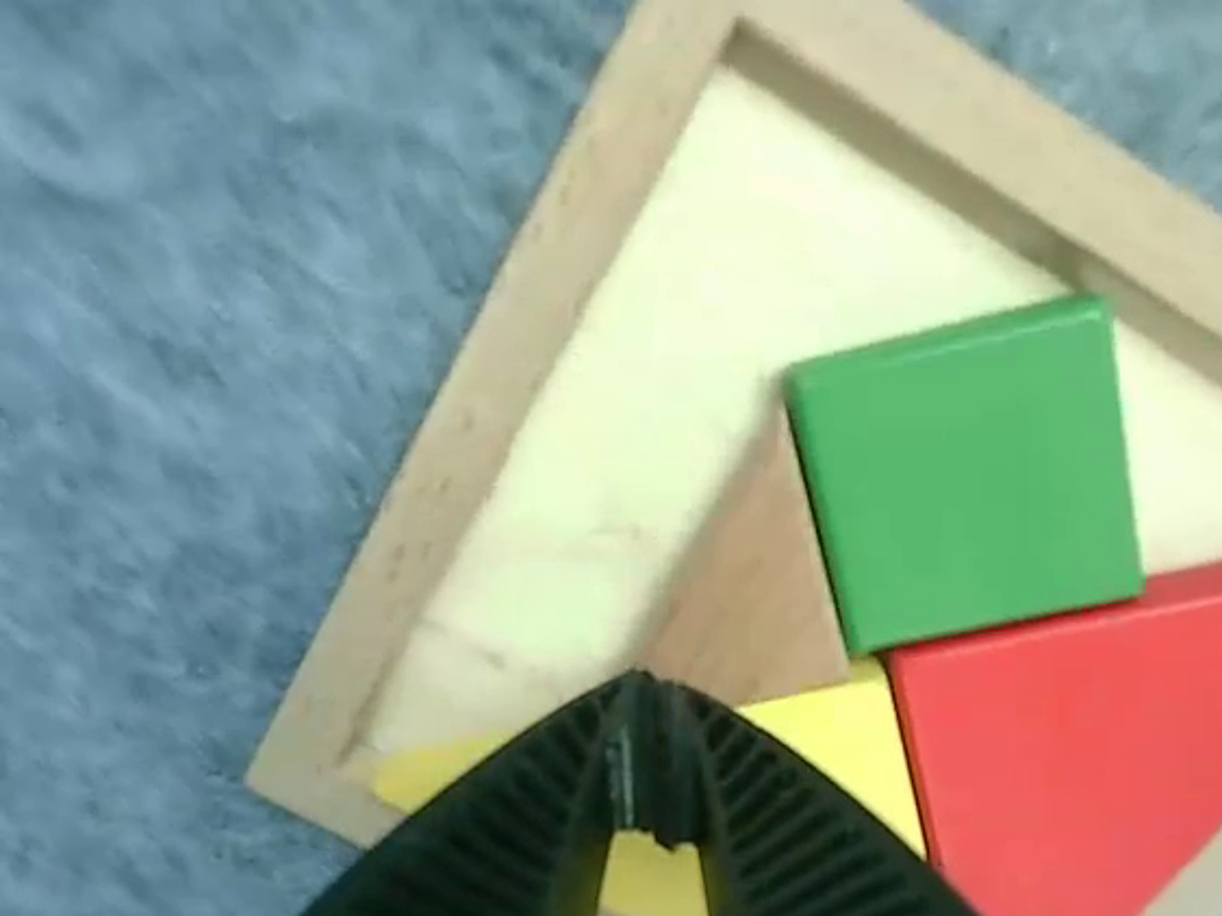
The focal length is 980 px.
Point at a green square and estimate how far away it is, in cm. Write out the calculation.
Pixel: (962, 446)
Edge pixels: (814, 506), (1122, 442)
Span in the image = sqrt((1122 - 814)**2 + (506 - 442)**2) = 315 px
Physical span ~ 3.4 cm
Depth = focal length * physical span / span in the image = 980 * 3.4 / 315 = 10.6 cm
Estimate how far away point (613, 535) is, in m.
0.122
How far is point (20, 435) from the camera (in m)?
0.121
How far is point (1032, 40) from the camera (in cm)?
10.5
